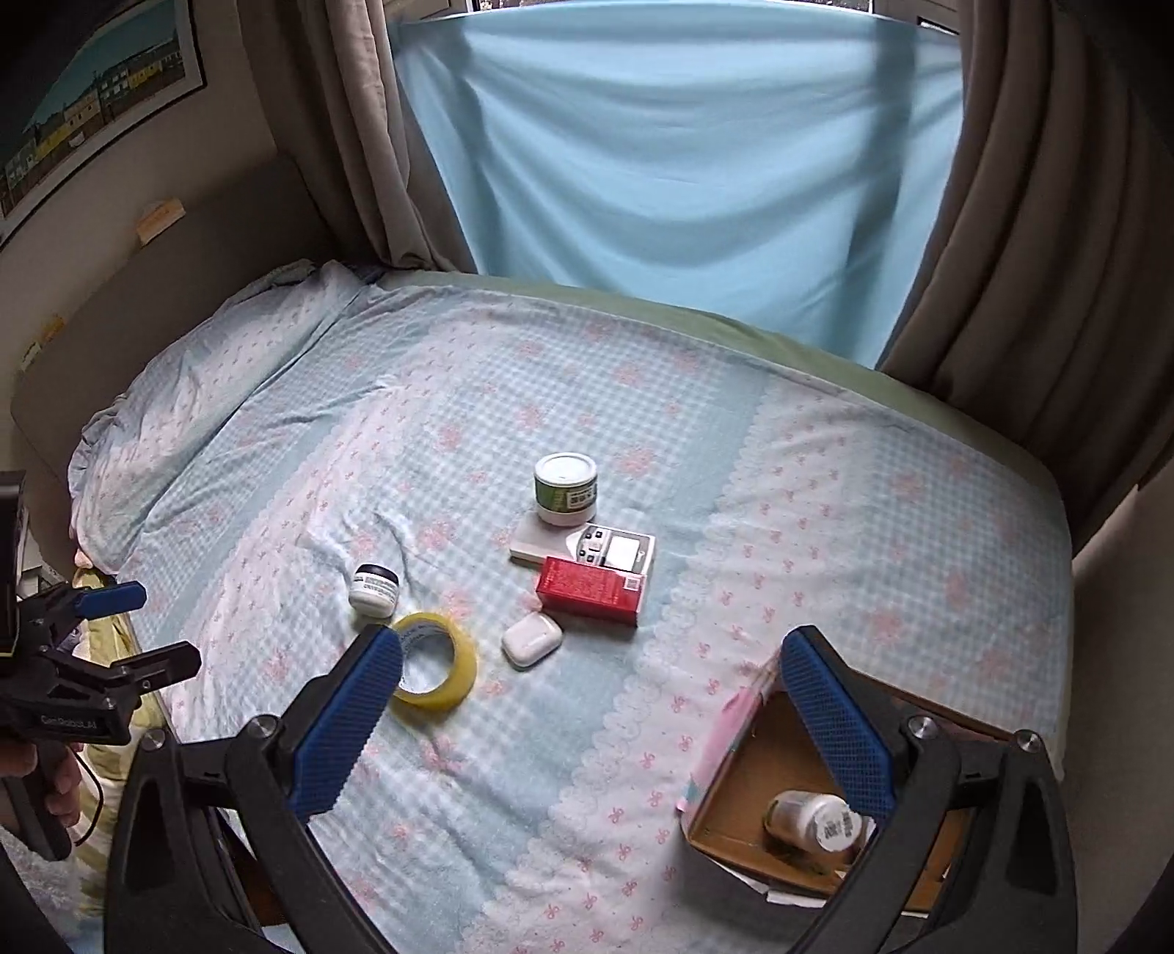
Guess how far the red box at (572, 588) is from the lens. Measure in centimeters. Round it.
43 centimeters
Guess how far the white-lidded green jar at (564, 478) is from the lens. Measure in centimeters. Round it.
47 centimeters
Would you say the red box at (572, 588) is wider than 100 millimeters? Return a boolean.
false
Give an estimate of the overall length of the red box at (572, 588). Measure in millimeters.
103 millimeters
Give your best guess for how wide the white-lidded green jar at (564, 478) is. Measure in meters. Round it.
0.07 meters
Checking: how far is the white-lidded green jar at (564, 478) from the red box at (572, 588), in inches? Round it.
5 inches
